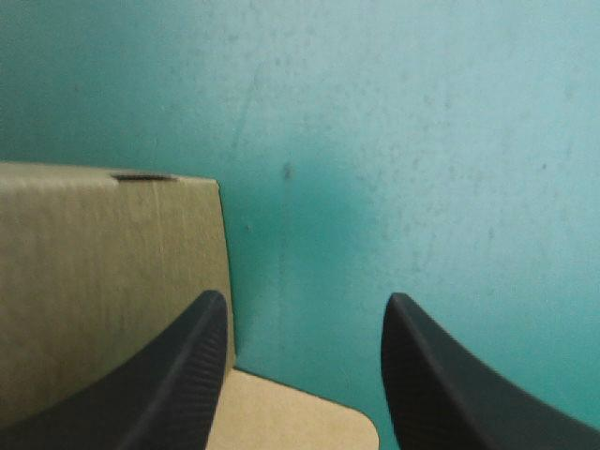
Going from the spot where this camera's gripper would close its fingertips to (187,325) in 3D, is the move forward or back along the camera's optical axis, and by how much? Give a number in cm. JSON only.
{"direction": "back", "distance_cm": 2.5}

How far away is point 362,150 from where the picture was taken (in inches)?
9.55

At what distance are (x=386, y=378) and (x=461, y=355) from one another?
0.101 feet

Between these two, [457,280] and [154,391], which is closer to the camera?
[154,391]

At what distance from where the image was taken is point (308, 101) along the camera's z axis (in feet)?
0.790

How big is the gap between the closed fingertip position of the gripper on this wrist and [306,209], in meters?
0.128

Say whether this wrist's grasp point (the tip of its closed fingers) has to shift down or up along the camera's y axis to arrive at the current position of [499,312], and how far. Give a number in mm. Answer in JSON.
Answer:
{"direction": "down", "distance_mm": 26}

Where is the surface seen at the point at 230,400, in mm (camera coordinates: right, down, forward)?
(-38, 110, 259)

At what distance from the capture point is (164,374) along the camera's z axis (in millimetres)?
79

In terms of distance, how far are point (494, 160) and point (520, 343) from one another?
0.099 m

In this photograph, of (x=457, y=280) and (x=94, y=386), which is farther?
(x=457, y=280)

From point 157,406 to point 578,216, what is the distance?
241 mm

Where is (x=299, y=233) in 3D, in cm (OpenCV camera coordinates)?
(0.0, 1.6, 24.8)

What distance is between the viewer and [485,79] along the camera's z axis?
0.237 m

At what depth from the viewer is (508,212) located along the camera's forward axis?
0.799ft

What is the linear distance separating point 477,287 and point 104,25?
238 mm

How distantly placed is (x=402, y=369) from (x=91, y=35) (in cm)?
22.7

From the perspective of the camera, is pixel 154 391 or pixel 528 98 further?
pixel 528 98

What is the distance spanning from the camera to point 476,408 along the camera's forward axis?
71 mm

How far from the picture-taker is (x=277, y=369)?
25.7 centimetres

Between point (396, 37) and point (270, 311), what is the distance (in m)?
0.158

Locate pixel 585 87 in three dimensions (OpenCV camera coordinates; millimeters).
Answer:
(145, -58, 236)

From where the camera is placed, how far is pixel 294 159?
0.244 meters

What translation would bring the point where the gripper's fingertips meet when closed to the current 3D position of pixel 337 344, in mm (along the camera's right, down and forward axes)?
(20, 45, 132)

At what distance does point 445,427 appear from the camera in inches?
2.98
